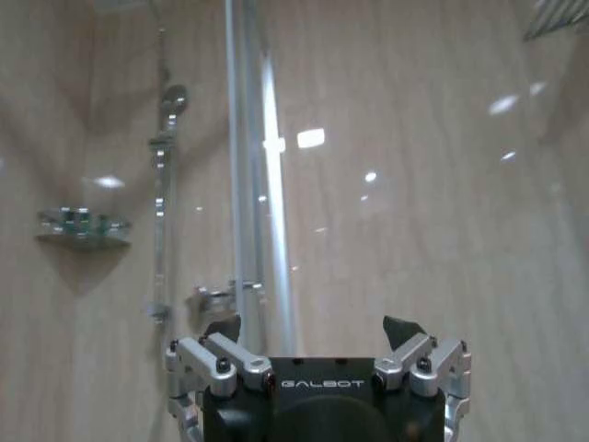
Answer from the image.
> Could you estimate how far the spot at pixel (270, 30) is from the camera?
143 centimetres
> Give the depth of the spot at pixel (275, 182) relative to the camera.
123 centimetres
> Compute the depth of the spot at pixel (452, 327) in camera coordinates.
107 centimetres
